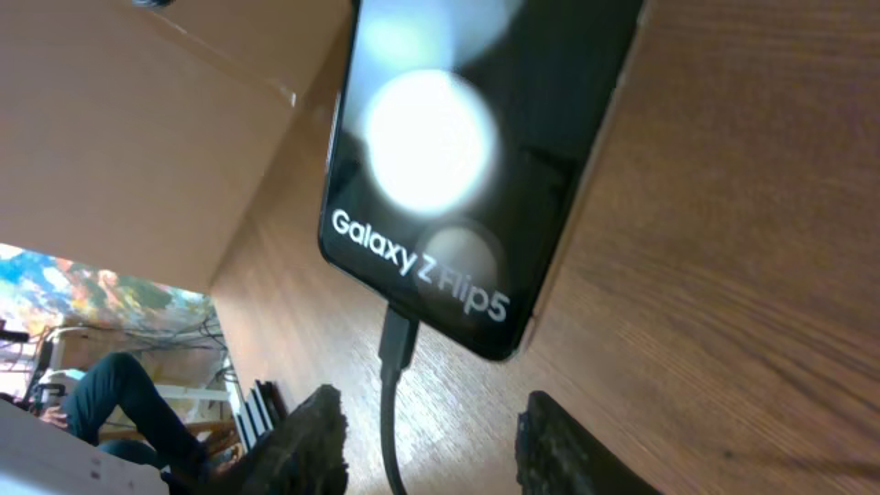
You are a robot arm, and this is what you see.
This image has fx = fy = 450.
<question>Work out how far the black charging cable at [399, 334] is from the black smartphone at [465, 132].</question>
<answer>Around 0.059 m, point to point.</answer>
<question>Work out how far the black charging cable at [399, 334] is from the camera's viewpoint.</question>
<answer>About 0.125 m from the camera.</answer>
